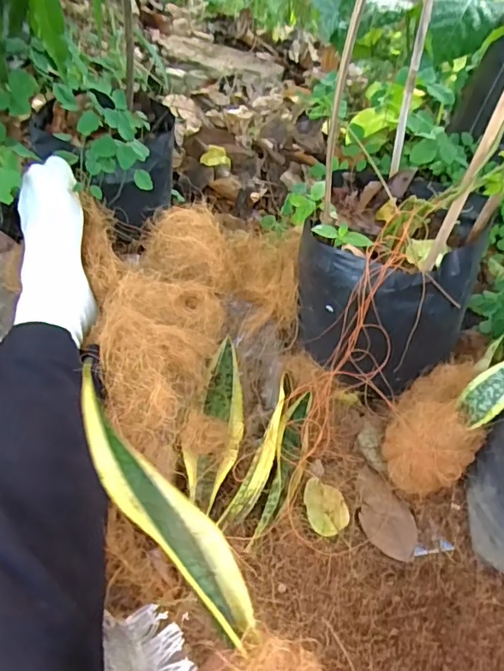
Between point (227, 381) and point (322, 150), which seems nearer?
point (227, 381)

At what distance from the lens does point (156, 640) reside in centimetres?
45.4

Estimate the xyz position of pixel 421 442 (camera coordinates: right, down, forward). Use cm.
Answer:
(18.9, 12.0, 57.8)

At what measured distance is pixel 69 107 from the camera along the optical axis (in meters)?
0.74

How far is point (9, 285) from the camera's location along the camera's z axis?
729 millimetres

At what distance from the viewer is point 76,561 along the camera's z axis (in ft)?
1.48

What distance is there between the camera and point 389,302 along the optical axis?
0.56 meters

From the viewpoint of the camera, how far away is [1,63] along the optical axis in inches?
27.52

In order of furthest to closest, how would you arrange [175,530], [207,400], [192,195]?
[192,195], [207,400], [175,530]

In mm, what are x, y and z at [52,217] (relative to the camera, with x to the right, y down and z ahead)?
(-254, -150, 662)

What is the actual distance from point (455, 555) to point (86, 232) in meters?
0.60

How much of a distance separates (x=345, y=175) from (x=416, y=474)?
38.3 cm

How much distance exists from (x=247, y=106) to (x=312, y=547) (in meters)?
0.88

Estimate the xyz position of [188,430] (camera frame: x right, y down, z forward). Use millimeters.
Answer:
(-71, 107, 580)

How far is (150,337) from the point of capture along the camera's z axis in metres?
0.60

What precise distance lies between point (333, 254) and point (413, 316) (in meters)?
0.11

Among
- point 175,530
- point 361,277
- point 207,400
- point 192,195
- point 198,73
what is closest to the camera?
point 175,530

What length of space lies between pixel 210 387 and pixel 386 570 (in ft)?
0.97

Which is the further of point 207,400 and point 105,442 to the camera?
point 207,400

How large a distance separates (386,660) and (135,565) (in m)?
0.26

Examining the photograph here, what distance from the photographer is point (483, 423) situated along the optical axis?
0.57m

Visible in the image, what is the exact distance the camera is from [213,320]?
66.3cm

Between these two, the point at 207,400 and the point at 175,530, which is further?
the point at 207,400
